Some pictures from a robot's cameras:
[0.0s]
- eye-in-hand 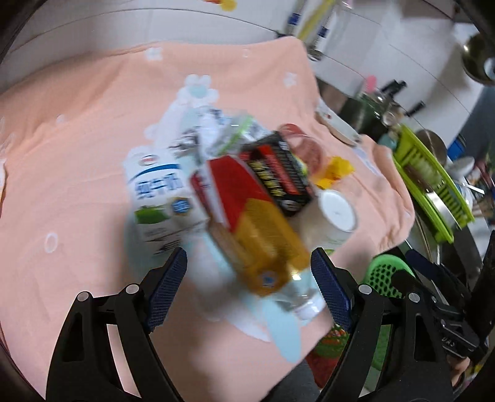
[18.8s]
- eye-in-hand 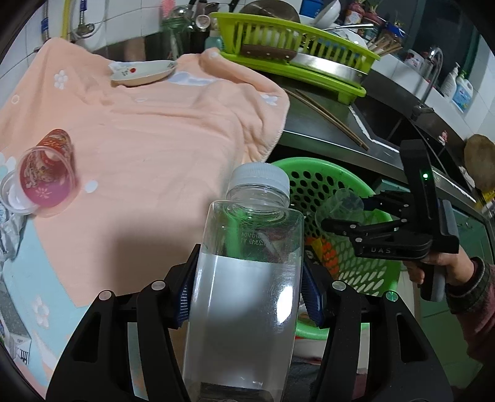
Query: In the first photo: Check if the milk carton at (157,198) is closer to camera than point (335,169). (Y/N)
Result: Y
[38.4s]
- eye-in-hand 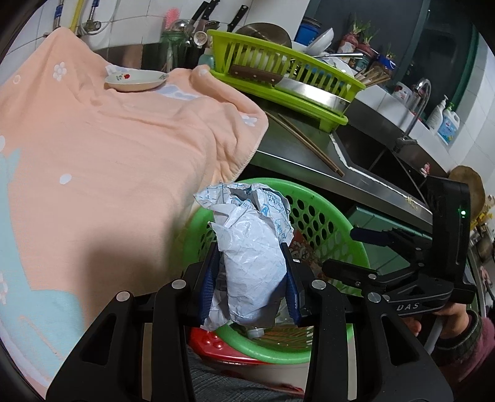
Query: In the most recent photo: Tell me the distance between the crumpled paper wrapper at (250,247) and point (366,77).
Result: around 74.3 cm
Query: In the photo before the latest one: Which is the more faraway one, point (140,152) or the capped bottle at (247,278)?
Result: point (140,152)
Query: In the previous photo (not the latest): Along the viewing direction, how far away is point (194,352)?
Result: around 7.0 cm
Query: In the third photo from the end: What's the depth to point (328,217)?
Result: around 16.1 cm
